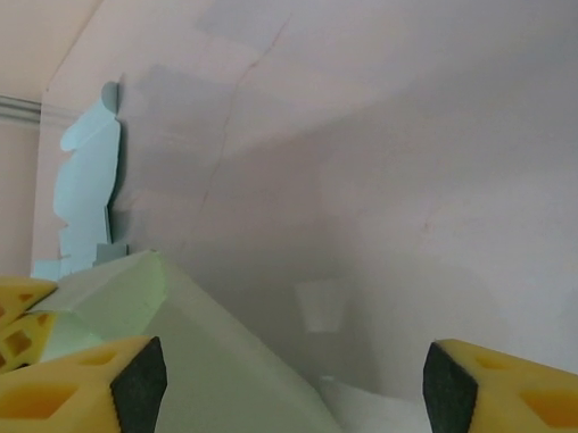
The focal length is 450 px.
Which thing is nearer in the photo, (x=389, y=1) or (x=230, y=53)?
(x=389, y=1)

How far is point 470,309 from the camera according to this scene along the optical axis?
0.536ft

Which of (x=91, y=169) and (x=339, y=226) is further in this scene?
(x=91, y=169)

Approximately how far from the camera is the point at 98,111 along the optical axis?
520 millimetres

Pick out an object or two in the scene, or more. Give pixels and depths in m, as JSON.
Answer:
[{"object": "blue sheet", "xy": [85, 164], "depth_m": 0.542}]

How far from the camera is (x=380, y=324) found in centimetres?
19.4

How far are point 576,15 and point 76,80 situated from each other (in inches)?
24.91

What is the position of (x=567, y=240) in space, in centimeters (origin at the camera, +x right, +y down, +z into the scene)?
(8.7, 0.7, 14.0)

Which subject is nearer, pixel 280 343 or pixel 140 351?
pixel 140 351

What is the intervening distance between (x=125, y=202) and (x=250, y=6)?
23.8cm

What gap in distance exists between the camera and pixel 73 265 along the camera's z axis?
1.808 ft

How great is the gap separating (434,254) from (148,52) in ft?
1.165

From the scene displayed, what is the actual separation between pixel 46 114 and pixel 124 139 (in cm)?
41.4

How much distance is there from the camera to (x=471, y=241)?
0.164 m

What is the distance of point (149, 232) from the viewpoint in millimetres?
388

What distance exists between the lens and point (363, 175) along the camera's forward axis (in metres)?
0.206

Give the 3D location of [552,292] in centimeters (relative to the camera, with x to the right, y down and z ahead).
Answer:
(8.4, 2.4, 14.2)

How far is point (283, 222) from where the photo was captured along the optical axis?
0.249 meters
